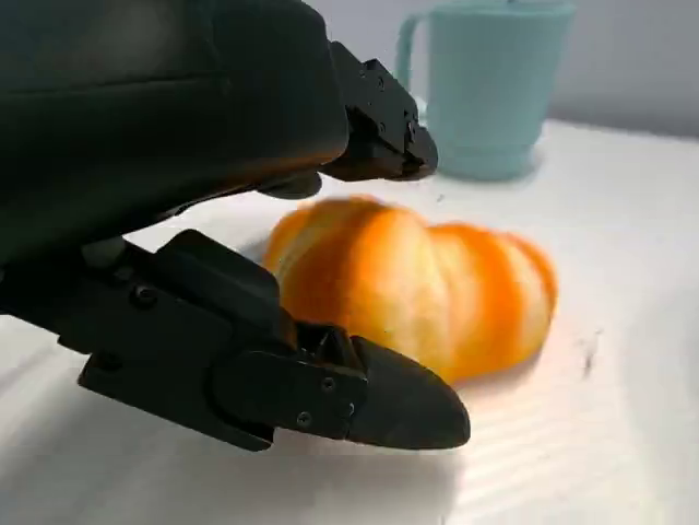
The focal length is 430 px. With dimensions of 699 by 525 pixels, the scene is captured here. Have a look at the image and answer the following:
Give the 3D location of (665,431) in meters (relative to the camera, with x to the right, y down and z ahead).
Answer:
(0.093, 0.050, 0.127)

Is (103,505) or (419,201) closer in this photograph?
(103,505)

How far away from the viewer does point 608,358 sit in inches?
5.93

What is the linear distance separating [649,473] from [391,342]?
8.0 centimetres

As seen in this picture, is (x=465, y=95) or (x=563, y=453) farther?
(x=465, y=95)

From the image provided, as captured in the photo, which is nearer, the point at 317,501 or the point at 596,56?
the point at 317,501

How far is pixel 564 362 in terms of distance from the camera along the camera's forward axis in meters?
0.150

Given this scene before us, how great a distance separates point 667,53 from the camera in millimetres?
338

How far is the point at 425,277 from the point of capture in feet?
0.412

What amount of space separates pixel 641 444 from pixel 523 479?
0.127 feet

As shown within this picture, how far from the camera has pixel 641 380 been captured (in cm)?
14.3

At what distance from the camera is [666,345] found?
0.155 m

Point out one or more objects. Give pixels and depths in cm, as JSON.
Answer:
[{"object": "mug", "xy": [492, 89], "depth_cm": 23.9}, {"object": "bread", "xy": [437, 289], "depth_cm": 12.6}]

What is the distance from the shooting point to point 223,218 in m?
0.244

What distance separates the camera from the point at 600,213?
236 millimetres

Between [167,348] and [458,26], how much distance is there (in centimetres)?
22.4

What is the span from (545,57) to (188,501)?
25.8cm

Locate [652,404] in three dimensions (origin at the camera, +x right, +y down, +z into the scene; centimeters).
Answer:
(9.4, 4.5, 13.5)
